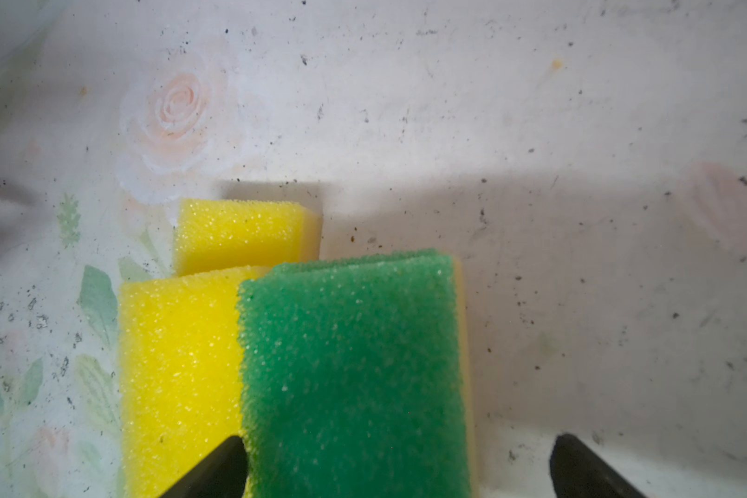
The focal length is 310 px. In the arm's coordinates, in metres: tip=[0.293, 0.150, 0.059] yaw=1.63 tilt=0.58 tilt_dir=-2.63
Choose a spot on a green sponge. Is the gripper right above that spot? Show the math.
Green sponge: at (357, 394)
Where the gripper would land: (402, 449)
Error right in the picture: about -0.010 m
Error up in the picture: about 0.018 m
Picture right, in the arm's axes = (cos(yaw), sin(yaw)) = (cos(1.63), sin(1.63)) = (-0.059, 0.998)
Picture up, in the arm's axes = (-sin(yaw), cos(yaw)) = (-0.998, -0.059)
Move = error right * picture right + error up * picture up = -0.010 * (-0.059, 0.998) + 0.018 * (-0.998, -0.059) = (-0.017, -0.011) m
Goal = tip + move = (0.293, 0.150) + (-0.017, -0.011) = (0.276, 0.139) m
Length of the move = sqrt((-0.017)^2 + (-0.011)^2) = 0.02025 m
Lined up (within 0.02 m)? 0.02025 >= 0.02, so no
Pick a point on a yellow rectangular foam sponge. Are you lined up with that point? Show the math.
Yellow rectangular foam sponge: at (181, 352)
Where the gripper would land: (402, 449)
Error right in the picture: about -0.096 m
Error up in the picture: about 0.020 m
Picture right, in the arm's axes = (cos(yaw), sin(yaw)) = (cos(1.63), sin(1.63)) = (-0.059, 0.998)
Picture up, in the arm's axes = (-sin(yaw), cos(yaw)) = (-0.998, -0.059)
Move = error right * picture right + error up * picture up = -0.096 * (-0.059, 0.998) + 0.020 * (-0.998, -0.059) = (-0.014, -0.097) m
Goal = tip + move = (0.293, 0.150) + (-0.014, -0.097) = (0.279, 0.053) m
Length of the move = sqrt((-0.014)^2 + (-0.097)^2) = 0.098 m
Lined up (within 0.02 m)? 0.098 >= 0.02, so no
